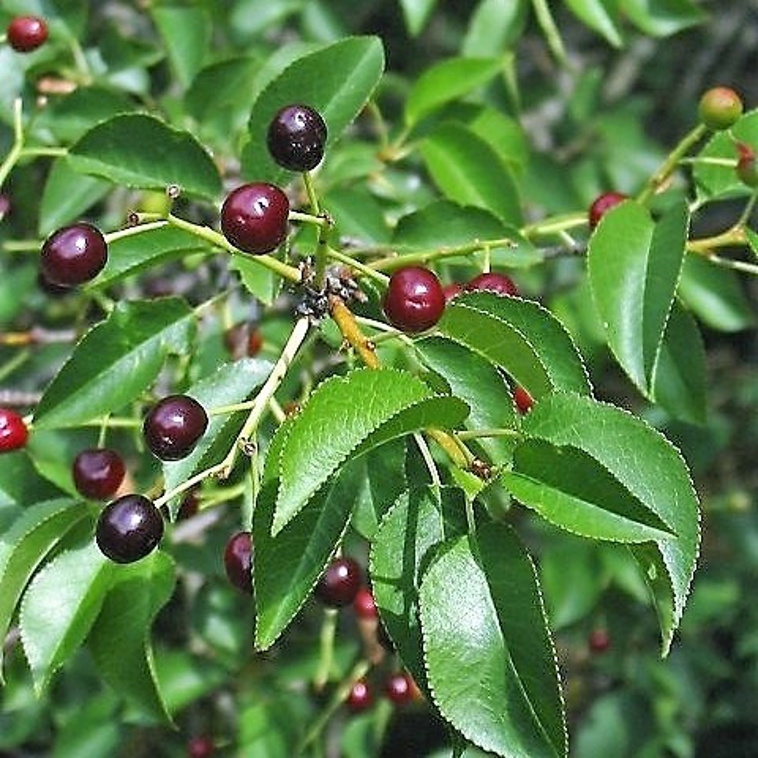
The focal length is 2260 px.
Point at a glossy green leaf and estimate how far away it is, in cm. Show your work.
Location: (640, 479)
Edge pixels: (567, 394), (690, 580)
Apparent span = √((690 - 567)² + (580 - 394)²) = 223 px
Real span ≈ 2.7 cm
Depth = focal length × real span / apparent span = 2260 × 2.7 / 223 = 27.4 cm
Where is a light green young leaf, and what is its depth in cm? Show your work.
Location: (116, 360)
Edge pixels: (35, 425), (187, 305)
Apparent span = √((187 - 35)² + (425 - 305)²) = 194 px
Real span ≈ 2.7 cm
Depth = focal length × real span / apparent span = 2260 × 2.7 / 194 = 31.5 cm
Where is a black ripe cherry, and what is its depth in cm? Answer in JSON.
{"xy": [255, 217], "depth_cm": 27.7}
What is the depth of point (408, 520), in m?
0.28
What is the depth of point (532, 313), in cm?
29.4
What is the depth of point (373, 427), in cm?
25.8
